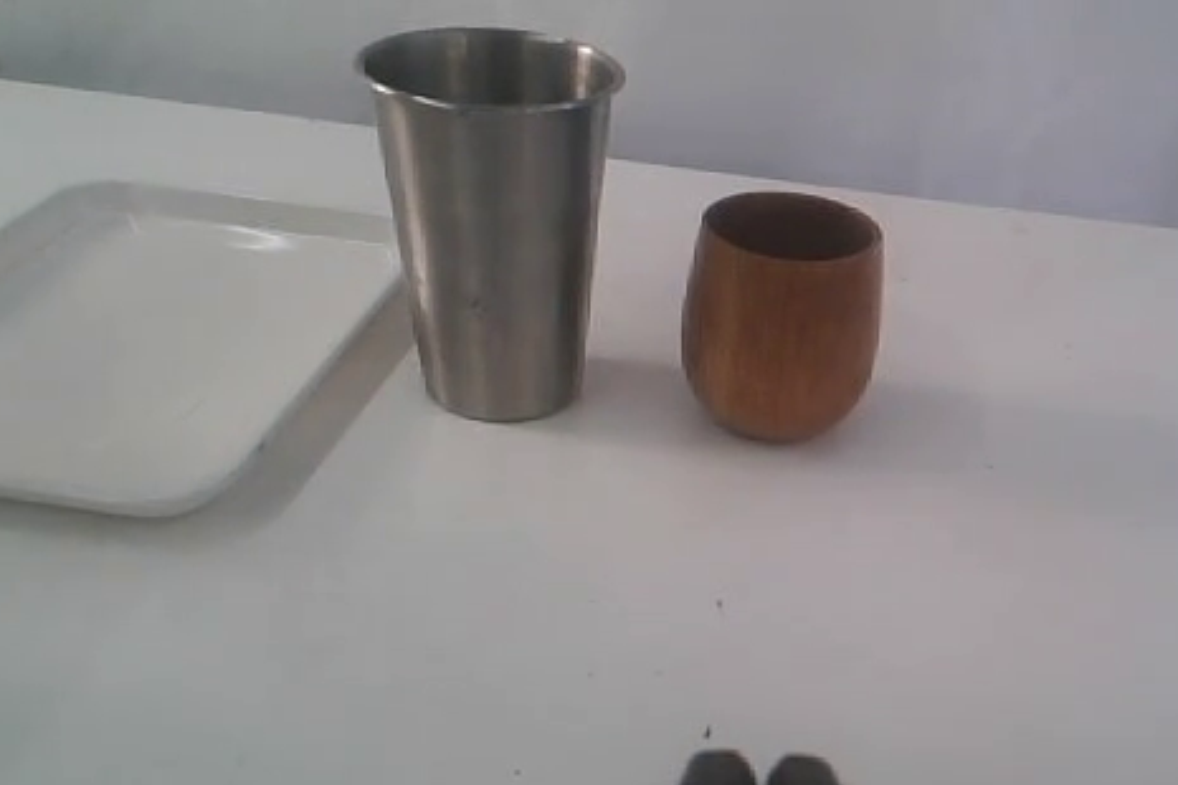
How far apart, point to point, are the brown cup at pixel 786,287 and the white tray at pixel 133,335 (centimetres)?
About 27.8 centimetres

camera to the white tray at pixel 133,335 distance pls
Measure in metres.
About 0.519 metres

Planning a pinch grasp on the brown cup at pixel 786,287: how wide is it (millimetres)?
About 73 millimetres

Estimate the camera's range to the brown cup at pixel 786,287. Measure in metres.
About 0.442 metres

